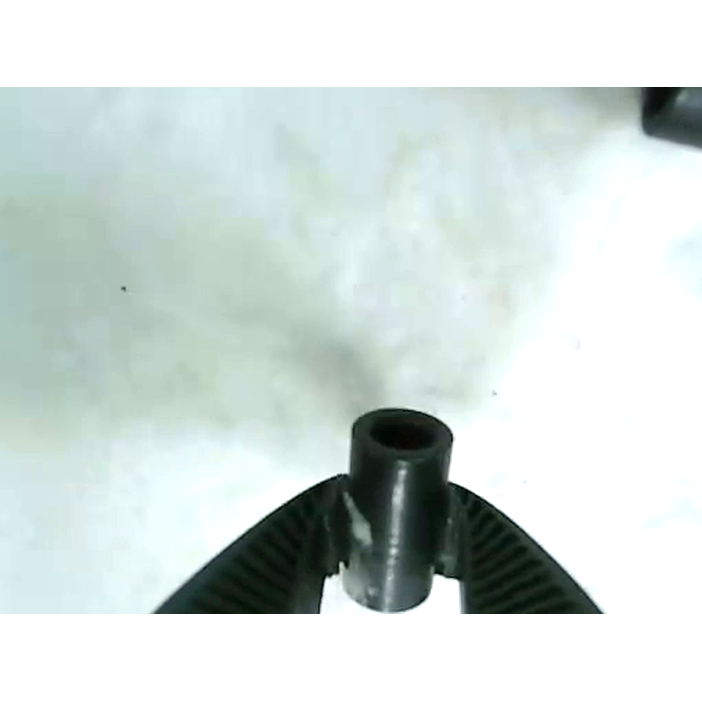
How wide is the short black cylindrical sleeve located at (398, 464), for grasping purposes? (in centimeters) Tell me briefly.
Approximately 1.8 centimetres.

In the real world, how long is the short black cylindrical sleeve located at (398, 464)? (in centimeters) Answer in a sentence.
That's around 3.6 centimetres.

